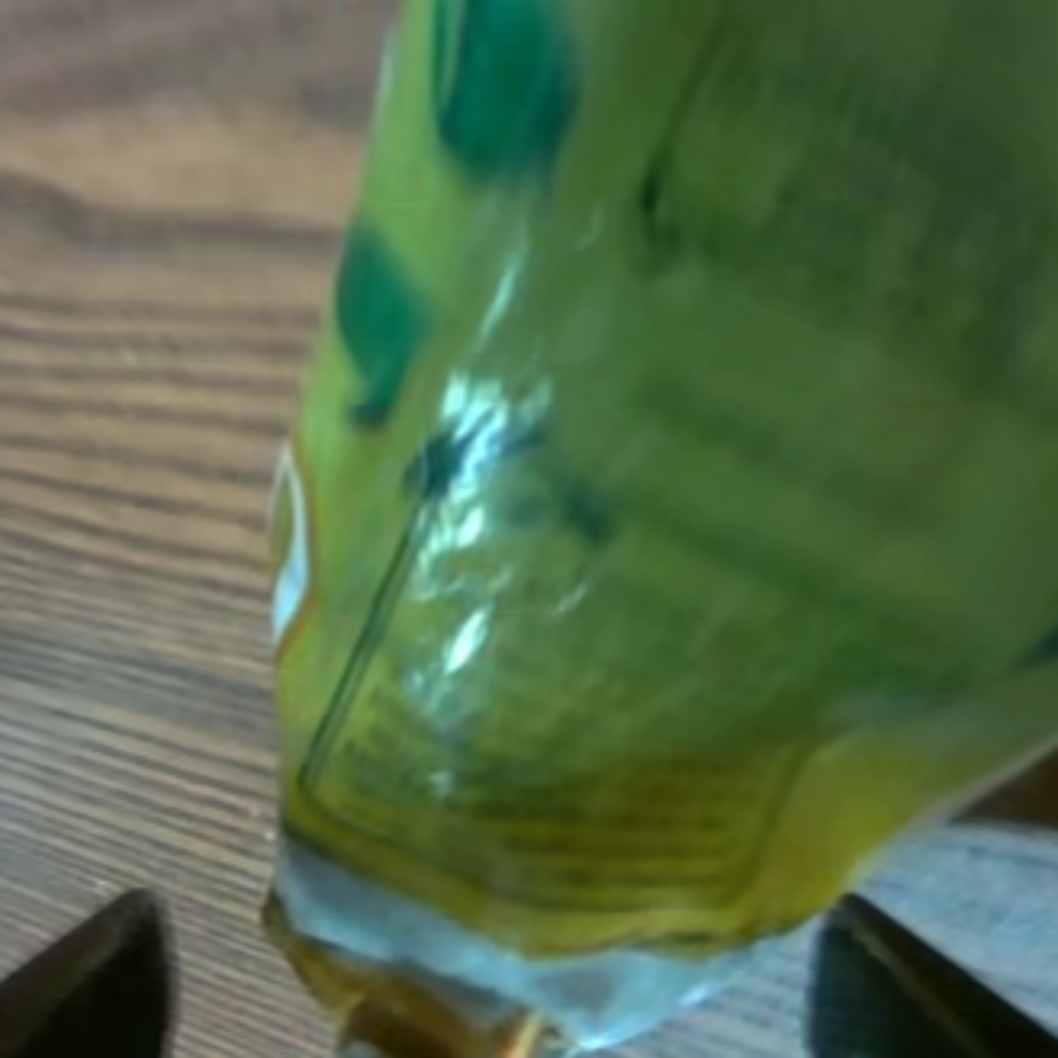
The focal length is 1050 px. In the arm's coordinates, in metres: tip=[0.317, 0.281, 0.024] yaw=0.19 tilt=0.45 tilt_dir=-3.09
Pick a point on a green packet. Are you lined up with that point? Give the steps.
Green packet: at (921, 319)
Where the gripper would land: (483, 951)
Offset right in the picture ≈ 0.028 m
Offset up in the picture ≈ 0.057 m
Picture right, in the arm's axes = (cos(yaw), sin(yaw)) = (cos(0.19), sin(0.19)) = (0.982, 0.189)
Picture up, in the arm's axes = (-sin(yaw), cos(yaw)) = (-0.189, 0.982)
Move = offset right * picture right + offset up * picture up = 0.028 * (0.982, 0.189) + 0.057 * (-0.189, 0.982) = (0.017, 0.061) m
Target = tip + move = (0.317, 0.281) + (0.017, 0.061) = (0.334, 0.342) m
Length of the move = sqrt(0.017^2 + 0.061^2) = 0.063 m
Lined up (within 0.02 m)? 0.063 >= 0.02, so no
